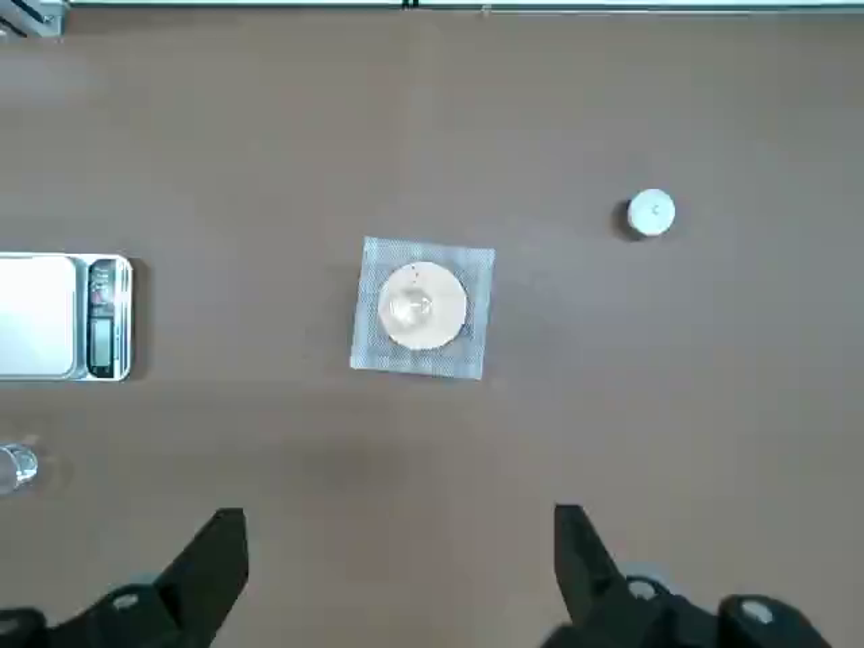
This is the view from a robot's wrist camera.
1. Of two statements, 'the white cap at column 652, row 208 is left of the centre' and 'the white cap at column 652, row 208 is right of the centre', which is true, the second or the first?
the second
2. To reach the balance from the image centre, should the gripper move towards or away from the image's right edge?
away from
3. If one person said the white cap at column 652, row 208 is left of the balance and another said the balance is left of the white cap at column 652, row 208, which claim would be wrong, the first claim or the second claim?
the first claim
